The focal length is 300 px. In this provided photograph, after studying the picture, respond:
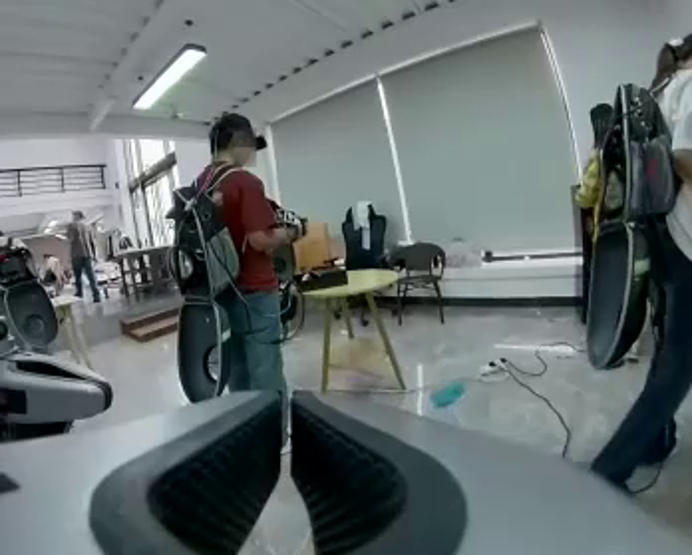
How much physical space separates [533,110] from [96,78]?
167.26 inches

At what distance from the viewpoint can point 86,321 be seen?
2727 mm

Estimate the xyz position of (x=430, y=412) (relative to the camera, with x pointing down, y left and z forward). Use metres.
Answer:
(0.719, -0.461, 1.565)

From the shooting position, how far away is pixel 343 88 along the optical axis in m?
3.124

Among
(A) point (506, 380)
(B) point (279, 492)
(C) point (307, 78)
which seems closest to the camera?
(B) point (279, 492)

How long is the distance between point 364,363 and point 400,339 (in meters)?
0.958

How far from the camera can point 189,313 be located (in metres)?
1.147

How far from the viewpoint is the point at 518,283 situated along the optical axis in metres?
2.757

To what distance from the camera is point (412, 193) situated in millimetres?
3219

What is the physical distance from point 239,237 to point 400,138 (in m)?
2.614

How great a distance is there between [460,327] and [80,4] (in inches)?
152.82

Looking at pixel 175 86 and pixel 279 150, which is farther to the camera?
pixel 279 150

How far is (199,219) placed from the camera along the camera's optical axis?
1002mm

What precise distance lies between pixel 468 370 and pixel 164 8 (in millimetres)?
3292

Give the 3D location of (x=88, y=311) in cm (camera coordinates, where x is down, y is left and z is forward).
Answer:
(52.3, 325.6, 300.0)

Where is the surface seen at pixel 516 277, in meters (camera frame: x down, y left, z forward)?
(0.023, -1.611, 2.750)

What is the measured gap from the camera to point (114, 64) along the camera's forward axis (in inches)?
72.83

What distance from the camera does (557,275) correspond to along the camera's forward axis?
2549 mm

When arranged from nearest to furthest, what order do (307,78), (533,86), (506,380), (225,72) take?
1. (506,380)
2. (533,86)
3. (225,72)
4. (307,78)

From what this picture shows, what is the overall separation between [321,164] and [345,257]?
48.18 inches

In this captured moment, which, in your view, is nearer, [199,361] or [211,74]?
[199,361]

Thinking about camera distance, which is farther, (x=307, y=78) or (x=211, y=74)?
(x=307, y=78)

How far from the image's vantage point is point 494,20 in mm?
2128
